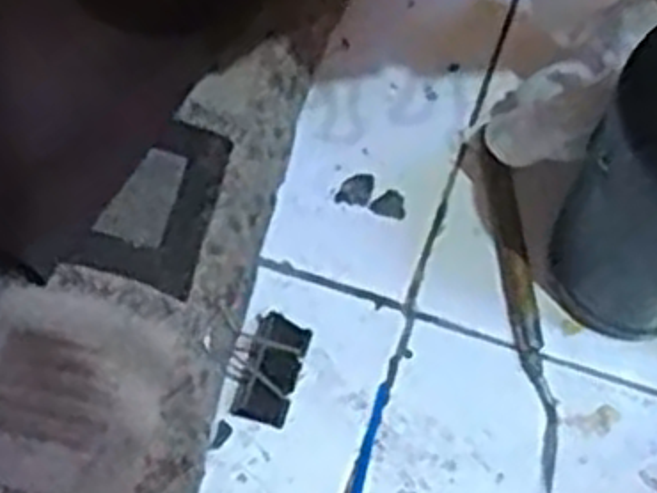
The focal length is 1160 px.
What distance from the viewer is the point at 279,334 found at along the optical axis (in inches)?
17.65

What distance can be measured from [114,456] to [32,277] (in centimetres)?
6.9

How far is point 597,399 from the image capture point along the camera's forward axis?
1.448 feet

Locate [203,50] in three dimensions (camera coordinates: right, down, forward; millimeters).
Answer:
(-46, -73, 449)

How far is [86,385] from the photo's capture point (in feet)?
1.312

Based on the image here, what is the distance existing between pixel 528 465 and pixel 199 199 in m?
0.159

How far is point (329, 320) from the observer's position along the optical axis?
1.506 feet

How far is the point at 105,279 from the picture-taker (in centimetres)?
41.6

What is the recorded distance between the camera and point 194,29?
17.72 inches

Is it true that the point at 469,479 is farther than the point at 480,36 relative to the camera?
No

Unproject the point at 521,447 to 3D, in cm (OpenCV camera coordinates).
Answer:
(7.4, 7.7, 43.8)

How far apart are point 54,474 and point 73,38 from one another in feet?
0.494

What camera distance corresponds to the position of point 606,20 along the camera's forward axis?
425 millimetres

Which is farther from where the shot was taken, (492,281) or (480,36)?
(480,36)

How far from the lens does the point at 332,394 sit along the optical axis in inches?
17.66

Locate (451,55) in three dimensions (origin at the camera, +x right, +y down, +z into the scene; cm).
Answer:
(5.4, -8.2, 50.6)

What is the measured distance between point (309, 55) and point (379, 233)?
76mm

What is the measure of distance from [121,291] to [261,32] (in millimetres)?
120

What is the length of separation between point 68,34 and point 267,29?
8.3 cm

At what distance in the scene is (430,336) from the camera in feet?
1.503
